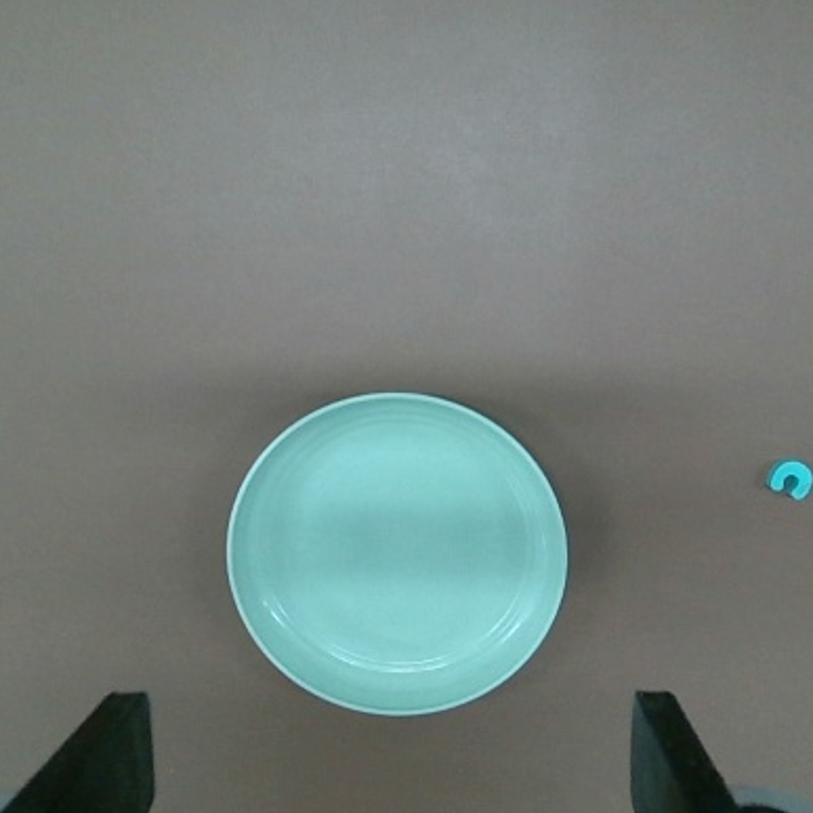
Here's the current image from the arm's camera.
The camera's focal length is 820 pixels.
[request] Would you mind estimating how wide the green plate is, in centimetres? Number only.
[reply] 19.7
